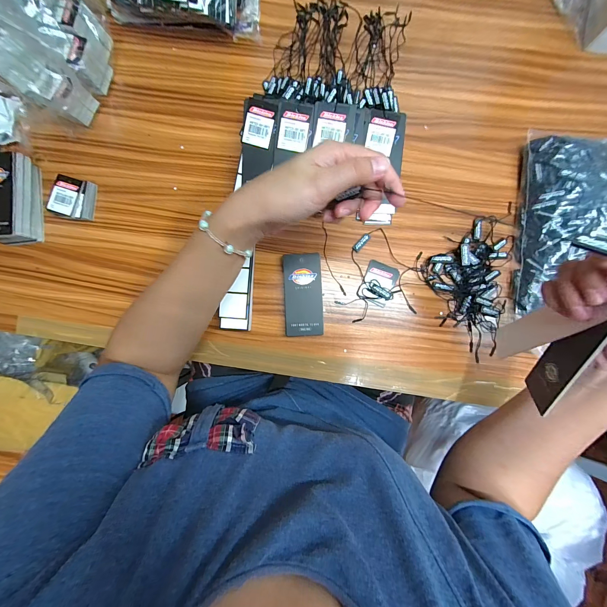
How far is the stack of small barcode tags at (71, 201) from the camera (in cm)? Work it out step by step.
Opposite edges: (50, 193), (96, 204)
Real size ≈ 6.5 cm
Size in pixels = sqrt((96 - 50)^2 + (204 - 193)^2) = 47 px
Focal length ≈ 260 px
Distance from the camera = focal length * real size / size in pixels = 260 * 6.5 / 47 = 36.0 cm
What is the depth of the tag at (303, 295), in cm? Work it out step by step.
Opposite edges: (301, 254), (305, 336)
Real size ≈ 10.8 cm
Size in pixels = sqrt((305 - 301)^2 + (336 - 254)^2) = 82 px
Distance from the camera = focal length * real size / size in pixels = 260 * 10.8 / 82 = 34.2 cm
